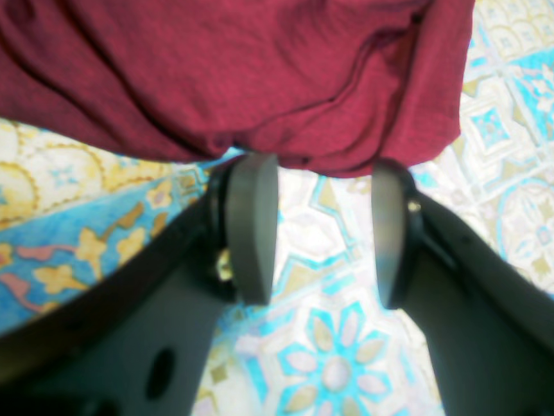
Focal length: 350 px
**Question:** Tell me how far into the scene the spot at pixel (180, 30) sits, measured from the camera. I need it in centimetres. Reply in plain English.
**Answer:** In this image, the depth of the spot at pixel (180, 30) is roughly 19.7 centimetres.

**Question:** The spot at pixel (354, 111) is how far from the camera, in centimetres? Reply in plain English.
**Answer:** From the lens, the spot at pixel (354, 111) is about 21.3 centimetres away.

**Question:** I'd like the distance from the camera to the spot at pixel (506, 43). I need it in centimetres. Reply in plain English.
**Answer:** Relative to the camera, the spot at pixel (506, 43) sits at a depth of 26.4 centimetres.

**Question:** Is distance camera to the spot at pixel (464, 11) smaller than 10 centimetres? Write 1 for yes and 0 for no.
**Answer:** 0

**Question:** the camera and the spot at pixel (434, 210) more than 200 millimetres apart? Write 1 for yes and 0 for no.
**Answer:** 0

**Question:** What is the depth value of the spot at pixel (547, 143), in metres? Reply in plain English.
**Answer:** The distance from the camera to the spot at pixel (547, 143) is 0.248 metres.

